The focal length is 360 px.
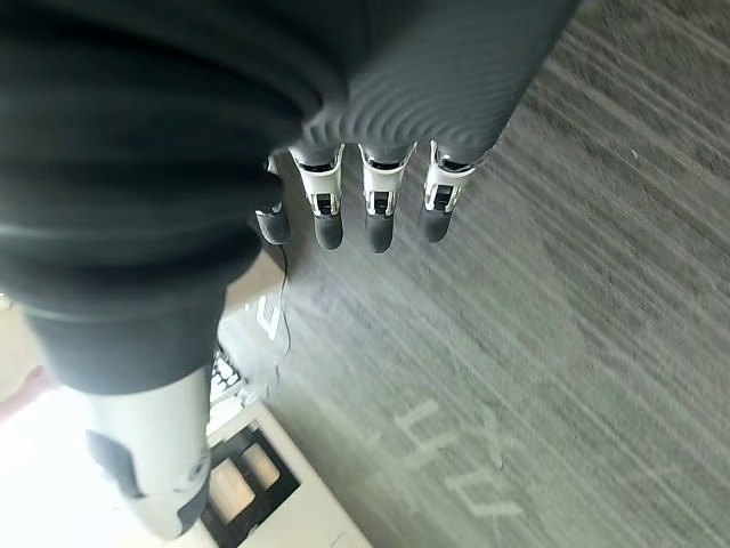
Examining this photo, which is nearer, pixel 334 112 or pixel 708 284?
pixel 334 112

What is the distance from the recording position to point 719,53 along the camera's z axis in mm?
452

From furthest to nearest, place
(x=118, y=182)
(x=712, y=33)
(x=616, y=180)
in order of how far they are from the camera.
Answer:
(x=616, y=180), (x=712, y=33), (x=118, y=182)

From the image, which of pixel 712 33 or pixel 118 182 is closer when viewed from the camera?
pixel 118 182

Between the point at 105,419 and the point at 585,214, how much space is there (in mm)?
760

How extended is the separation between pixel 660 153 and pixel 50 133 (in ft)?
2.429

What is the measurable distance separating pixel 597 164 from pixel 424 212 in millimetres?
592

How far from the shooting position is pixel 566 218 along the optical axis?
0.662m

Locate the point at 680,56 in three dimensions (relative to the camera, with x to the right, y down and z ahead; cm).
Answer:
(45.5, -32.1, 48.3)

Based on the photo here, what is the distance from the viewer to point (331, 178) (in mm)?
141

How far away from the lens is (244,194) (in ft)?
0.182

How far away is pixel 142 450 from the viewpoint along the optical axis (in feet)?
0.202

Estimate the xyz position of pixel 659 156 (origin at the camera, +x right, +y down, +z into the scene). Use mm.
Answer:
(475, -205, 547)

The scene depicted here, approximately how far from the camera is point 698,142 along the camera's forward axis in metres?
0.508

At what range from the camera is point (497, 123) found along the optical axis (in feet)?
0.311

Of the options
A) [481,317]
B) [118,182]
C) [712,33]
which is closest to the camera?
[118,182]

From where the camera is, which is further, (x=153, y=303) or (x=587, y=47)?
(x=587, y=47)

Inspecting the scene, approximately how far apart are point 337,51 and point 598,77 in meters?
0.702

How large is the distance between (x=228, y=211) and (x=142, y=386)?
0.031 metres

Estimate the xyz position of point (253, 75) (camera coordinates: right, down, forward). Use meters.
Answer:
(-0.013, -0.029, 0.049)

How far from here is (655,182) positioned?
0.561m

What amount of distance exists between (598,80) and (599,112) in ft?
0.154

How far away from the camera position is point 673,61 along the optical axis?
49.0 cm
